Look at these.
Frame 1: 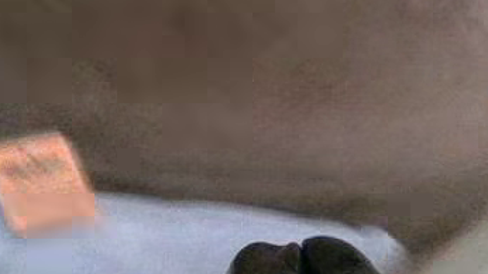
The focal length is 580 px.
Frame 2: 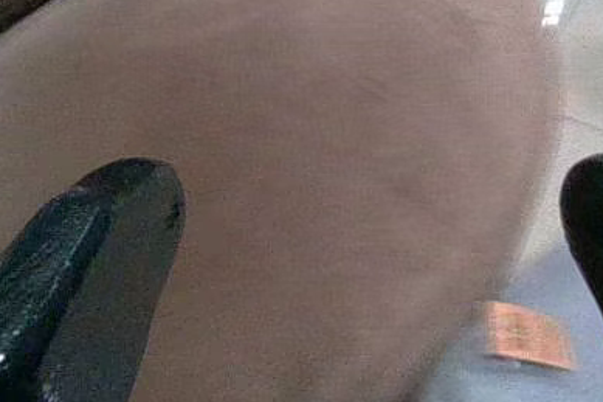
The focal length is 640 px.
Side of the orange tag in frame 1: left.
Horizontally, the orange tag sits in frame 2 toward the right.
